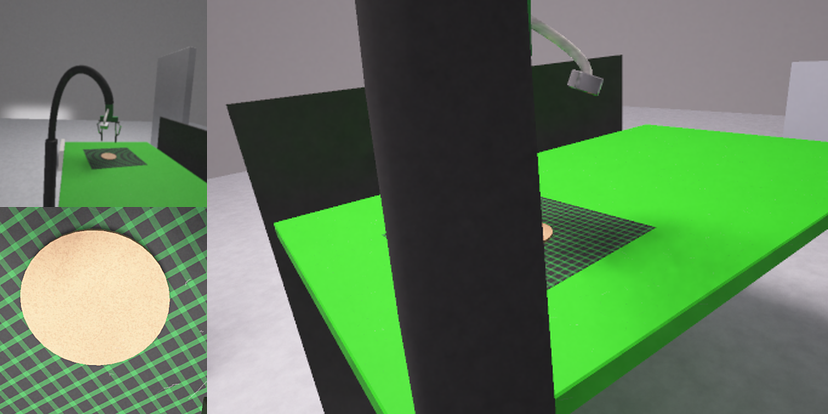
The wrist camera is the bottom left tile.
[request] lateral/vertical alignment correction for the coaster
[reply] left by 0.3 cm / up by 0.8 cm
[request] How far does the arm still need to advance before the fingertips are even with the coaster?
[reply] 9.1 cm
